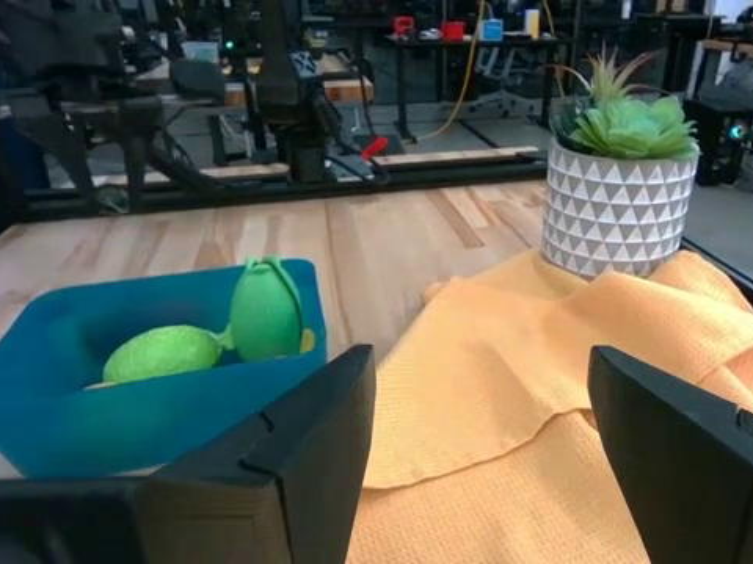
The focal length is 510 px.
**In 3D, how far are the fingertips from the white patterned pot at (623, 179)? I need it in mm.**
Distance is 351 millimeters.

